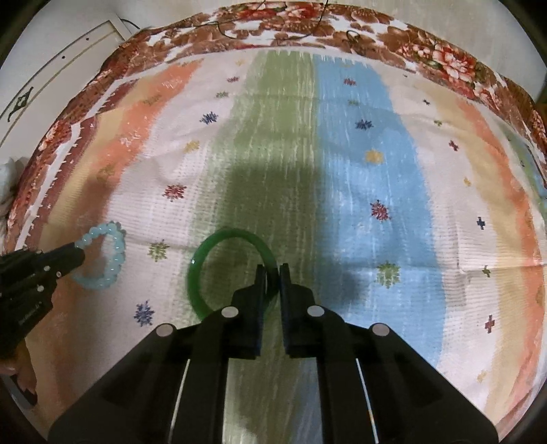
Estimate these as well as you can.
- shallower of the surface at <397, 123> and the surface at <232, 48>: The surface at <397, 123>.
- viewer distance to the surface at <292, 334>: 7.0 cm.
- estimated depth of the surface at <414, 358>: 4.7 cm.
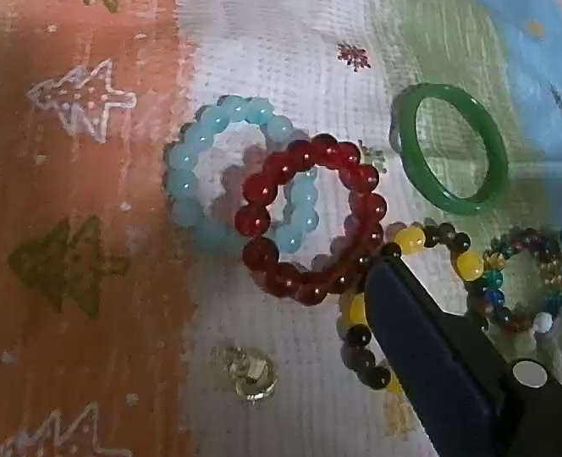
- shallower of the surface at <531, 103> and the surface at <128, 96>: The surface at <128, 96>.
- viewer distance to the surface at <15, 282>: 16.0 cm.
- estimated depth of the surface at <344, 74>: 25.2 cm.
